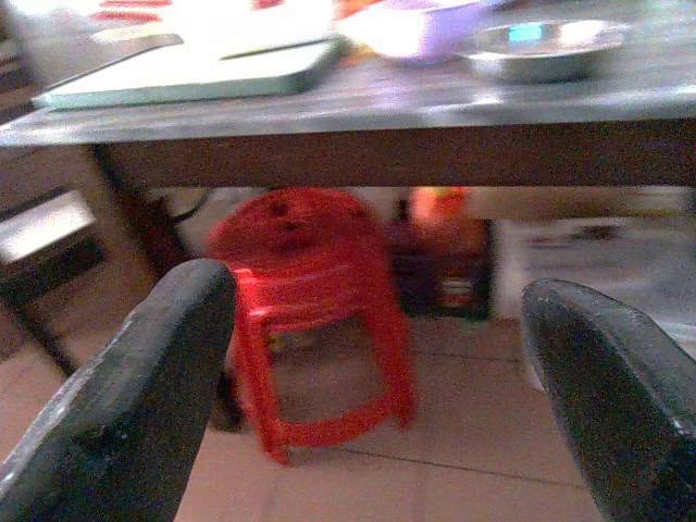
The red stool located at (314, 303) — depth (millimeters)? Somewhere near 677 mm.
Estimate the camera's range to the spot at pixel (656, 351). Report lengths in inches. The spot at pixel (656, 351) sits about 2.7 in away.
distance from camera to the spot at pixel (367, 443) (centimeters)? 89.8 cm.
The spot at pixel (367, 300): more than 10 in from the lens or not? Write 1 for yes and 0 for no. 1
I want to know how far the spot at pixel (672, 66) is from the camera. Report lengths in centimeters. 37.8 cm from the camera.
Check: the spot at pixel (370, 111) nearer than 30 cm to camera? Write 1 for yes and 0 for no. 0
